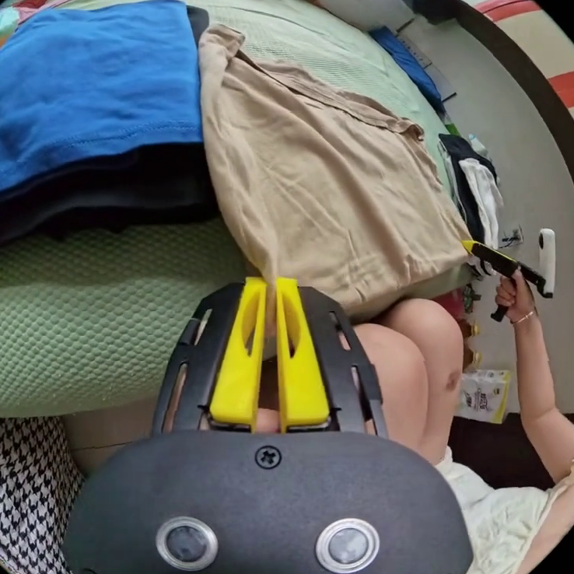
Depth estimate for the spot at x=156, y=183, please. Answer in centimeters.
12.5 cm
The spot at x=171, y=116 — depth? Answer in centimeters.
11.3 cm
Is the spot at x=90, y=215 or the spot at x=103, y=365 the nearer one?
the spot at x=90, y=215
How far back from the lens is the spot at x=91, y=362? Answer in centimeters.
12.7 cm
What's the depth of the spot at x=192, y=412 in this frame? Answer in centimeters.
5.8 cm
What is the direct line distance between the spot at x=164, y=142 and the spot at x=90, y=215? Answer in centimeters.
7.1 cm
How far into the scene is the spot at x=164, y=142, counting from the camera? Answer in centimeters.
11.1 cm
